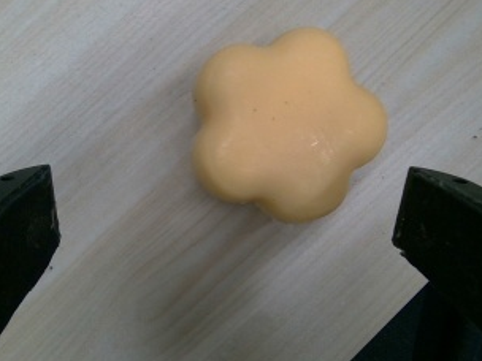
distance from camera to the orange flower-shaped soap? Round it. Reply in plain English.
I'd estimate 10 centimetres.
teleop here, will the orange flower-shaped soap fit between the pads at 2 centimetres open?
no
